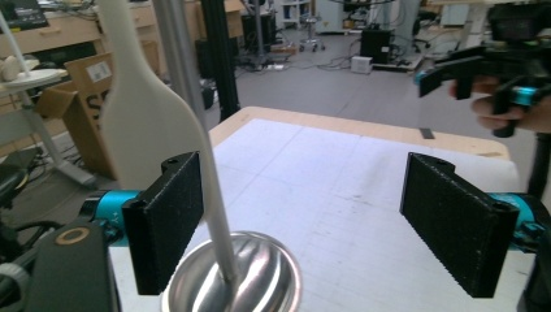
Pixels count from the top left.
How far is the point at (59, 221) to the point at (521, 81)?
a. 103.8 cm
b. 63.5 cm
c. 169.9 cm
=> c
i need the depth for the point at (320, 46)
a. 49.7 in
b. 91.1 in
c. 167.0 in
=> c
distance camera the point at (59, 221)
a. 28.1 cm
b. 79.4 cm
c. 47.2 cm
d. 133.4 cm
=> d
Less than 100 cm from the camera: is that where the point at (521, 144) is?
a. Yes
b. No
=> b
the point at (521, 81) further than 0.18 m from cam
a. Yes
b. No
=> a
